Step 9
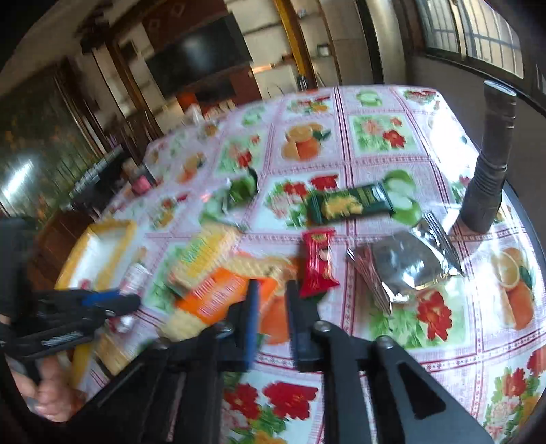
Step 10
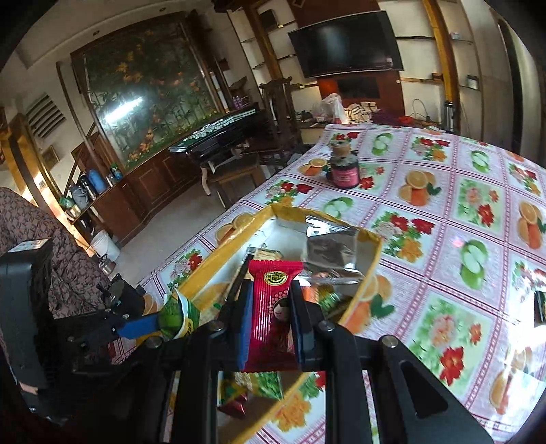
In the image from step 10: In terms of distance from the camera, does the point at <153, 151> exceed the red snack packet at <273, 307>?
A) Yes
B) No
A)
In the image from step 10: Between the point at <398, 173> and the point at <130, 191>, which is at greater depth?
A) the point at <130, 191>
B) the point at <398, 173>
A)
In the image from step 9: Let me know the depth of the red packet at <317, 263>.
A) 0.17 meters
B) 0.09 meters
A)
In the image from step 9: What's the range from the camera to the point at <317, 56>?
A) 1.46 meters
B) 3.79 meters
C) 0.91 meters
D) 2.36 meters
A)
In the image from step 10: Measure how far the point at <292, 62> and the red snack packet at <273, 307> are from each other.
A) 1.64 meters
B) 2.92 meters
B)
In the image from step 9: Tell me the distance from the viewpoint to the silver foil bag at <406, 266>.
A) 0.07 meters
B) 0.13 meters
B)
